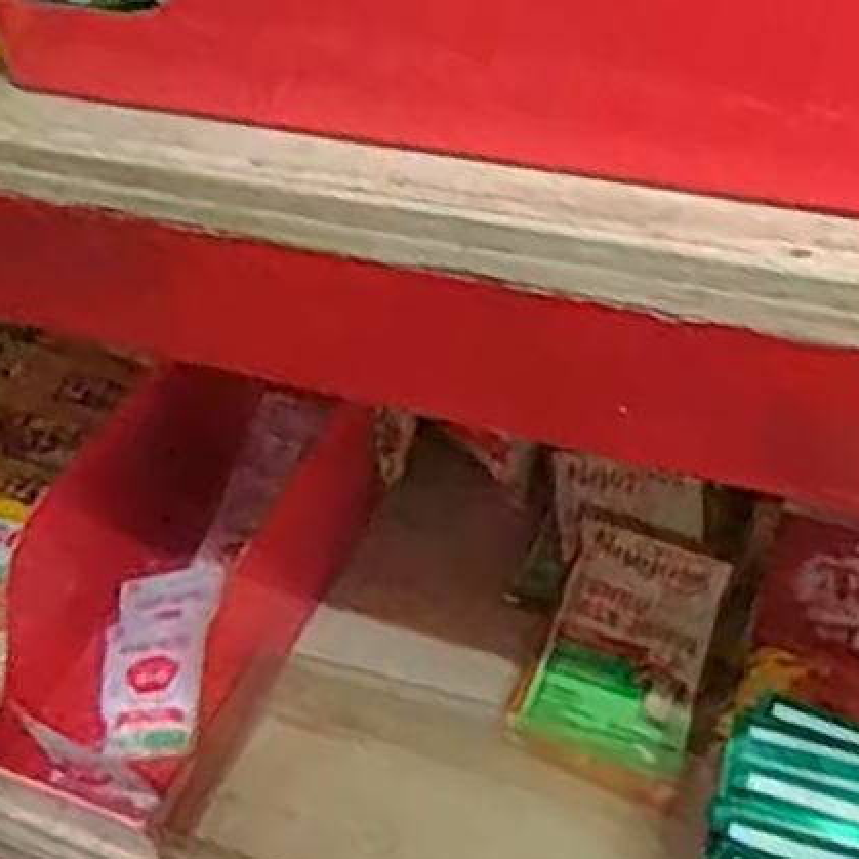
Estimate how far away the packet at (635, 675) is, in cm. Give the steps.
Edge pixels: (678, 542), (590, 773)
Real span: about 12.1 cm
Span in the image = sqrt((678 - 590)^2 + (773 - 542)^2) = 247 px
Focal length: about 1420 px
Depth = focal length * real span / span in the image = 1420 * 12.1 / 247 = 69.6 cm
